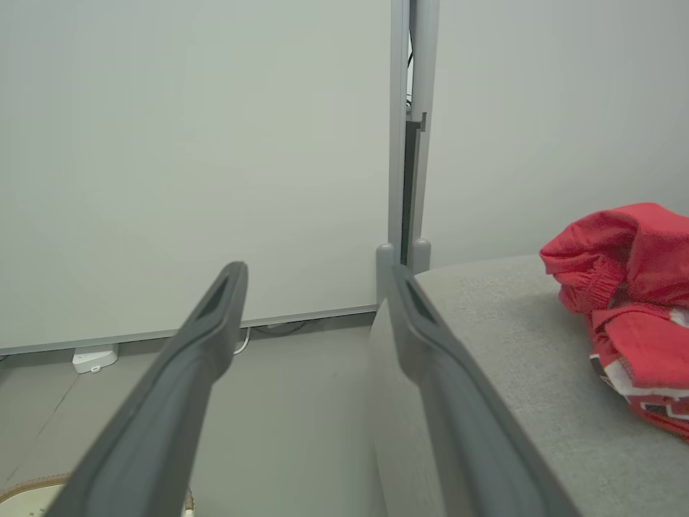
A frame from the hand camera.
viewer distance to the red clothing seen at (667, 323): 0.23 m
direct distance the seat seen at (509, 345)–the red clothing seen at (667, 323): 0.12 m
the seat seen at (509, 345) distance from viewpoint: 0.33 m
